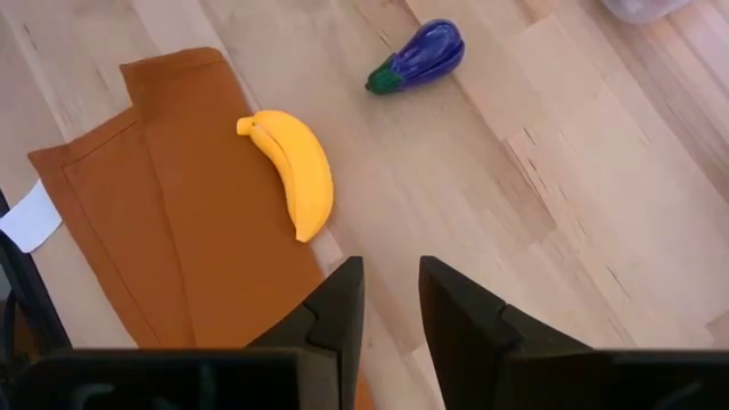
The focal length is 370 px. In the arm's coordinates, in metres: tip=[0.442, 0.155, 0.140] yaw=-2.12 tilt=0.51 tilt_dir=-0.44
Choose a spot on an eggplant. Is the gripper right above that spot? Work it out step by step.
Eggplant: at (419, 56)
Going straight down, the gripper lands at: (389, 265)
Error right in the image ≈ 0.021 m
Error up in the image ≈ 0.143 m
Image right, in the arm's axes = (cos(yaw), sin(yaw)) = (cos(-2.12), sin(-2.12)) = (-0.522, -0.853)
Image up, in the arm's axes = (-sin(yaw), cos(yaw)) = (0.853, -0.522)
Move = error right × image right + error up × image up = 0.021 × (-0.522, -0.853) + 0.143 × (0.853, -0.522) = (0.111, -0.093) m
Goal = tip + move = (0.442, 0.155) + (0.111, -0.093) = (0.553, 0.062) m
Length of the move = √(0.111² + (-0.093)²) = 0.145 m
Lined up (within 0.02 m)? 0.145 ≥ 0.02, so no
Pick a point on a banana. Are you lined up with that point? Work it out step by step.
Banana: at (293, 171)
Going straight down, the gripper lands at: (389, 265)
Error right in the image ≈ -0.064 m
Error up in the image ≈ 0.062 m
Image right, in the arm's axes = (cos(yaw), sin(yaw)) = (cos(-2.12), sin(-2.12)) = (-0.522, -0.853)
Image up, in the arm's axes = (-sin(yaw), cos(yaw)) = (0.853, -0.522)
Move = error right × image right + error up × image up = -0.064 × (-0.522, -0.853) + 0.062 × (0.853, -0.522) = (0.086, 0.022) m
Goal = tip + move = (0.442, 0.155) + (0.086, 0.022) = (0.528, 0.177) m
Length of the move = √(0.086² + 0.022²) = 0.089 m
Lined up (within 0.02 m)? 0.089 ≥ 0.02, so no
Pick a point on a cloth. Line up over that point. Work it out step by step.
Cloth: at (170, 216)
Going straight down, the gripper lands at: (389, 265)
Error right in the image ≈ -0.156 m
Error up in the image ≈ 0.033 m
Image right, in the arm's axes = (cos(yaw), sin(yaw)) = (cos(-2.12), sin(-2.12)) = (-0.522, -0.853)
Image up, in the arm's axes = (-sin(yaw), cos(yaw)) = (0.853, -0.522)
Move = error right × image right + error up × image up = -0.156 × (-0.522, -0.853) + 0.033 × (0.853, -0.522) = (0.110, 0.116) m
Goal = tip + move = (0.442, 0.155) + (0.110, 0.116) = (0.552, 0.271) m
Length of the move = √(0.110² + 0.116²) = 0.160 m
Already lined up (within 0.02 m)? 0.160 ≥ 0.02, so no
